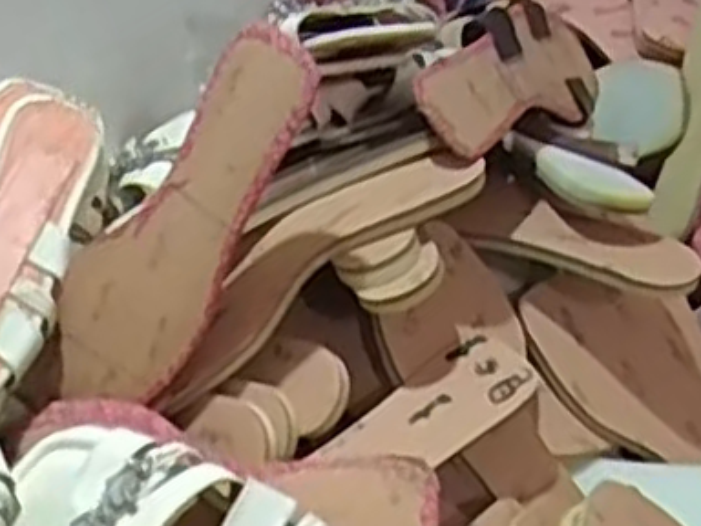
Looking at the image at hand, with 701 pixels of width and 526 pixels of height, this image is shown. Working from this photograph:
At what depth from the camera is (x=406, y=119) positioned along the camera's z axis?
0.631 meters

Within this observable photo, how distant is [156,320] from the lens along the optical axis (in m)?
0.604

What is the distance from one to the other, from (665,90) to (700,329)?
179mm

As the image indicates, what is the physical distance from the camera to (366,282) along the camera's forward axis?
61.1cm

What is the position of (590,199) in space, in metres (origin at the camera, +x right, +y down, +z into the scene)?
(0.136, -0.036, 0.636)

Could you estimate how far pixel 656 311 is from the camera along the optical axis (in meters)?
0.714

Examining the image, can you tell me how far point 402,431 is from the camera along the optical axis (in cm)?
59.8

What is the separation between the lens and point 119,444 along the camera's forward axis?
567 mm

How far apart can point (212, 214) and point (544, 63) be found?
0.853 feet

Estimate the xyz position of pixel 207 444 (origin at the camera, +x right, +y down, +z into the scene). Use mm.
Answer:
(-75, 96, 607)

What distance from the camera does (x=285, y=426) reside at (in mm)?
602

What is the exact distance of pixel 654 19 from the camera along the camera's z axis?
0.880 m

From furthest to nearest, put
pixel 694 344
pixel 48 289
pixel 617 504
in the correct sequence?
pixel 694 344, pixel 48 289, pixel 617 504

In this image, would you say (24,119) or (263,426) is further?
(24,119)

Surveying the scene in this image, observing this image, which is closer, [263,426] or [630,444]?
[263,426]

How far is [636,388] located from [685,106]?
0.753 feet

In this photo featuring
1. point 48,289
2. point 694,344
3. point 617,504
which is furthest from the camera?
point 694,344

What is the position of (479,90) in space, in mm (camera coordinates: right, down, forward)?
(74, -99, 646)

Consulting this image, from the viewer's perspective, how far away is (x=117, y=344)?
61.8cm

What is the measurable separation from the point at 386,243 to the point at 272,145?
90 mm

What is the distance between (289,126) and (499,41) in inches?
7.57

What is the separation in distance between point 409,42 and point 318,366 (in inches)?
7.69

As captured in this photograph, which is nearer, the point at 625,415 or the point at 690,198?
the point at 625,415
